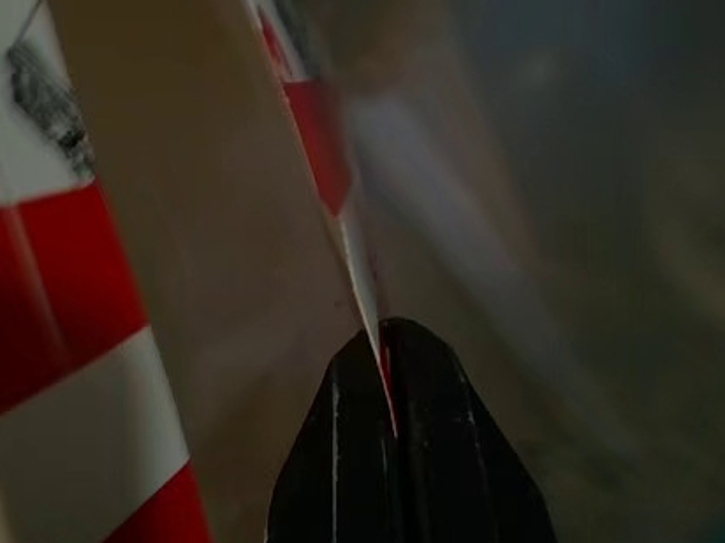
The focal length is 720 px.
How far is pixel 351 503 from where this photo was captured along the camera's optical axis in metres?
0.073

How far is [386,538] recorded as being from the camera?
0.070 m

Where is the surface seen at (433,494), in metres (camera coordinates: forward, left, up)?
(0.073, -0.007, -0.022)

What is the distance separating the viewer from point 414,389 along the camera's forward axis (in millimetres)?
85

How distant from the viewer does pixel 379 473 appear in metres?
0.076

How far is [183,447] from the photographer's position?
0.108 metres

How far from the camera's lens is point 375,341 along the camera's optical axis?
95 millimetres

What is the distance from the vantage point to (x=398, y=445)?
0.081 metres

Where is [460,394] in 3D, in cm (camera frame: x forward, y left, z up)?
(8.5, -1.1, -1.4)

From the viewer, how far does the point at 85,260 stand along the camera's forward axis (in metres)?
0.088

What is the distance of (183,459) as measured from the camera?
10.7 centimetres

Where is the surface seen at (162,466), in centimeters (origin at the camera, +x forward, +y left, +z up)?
(10.1, 2.8, -2.8)
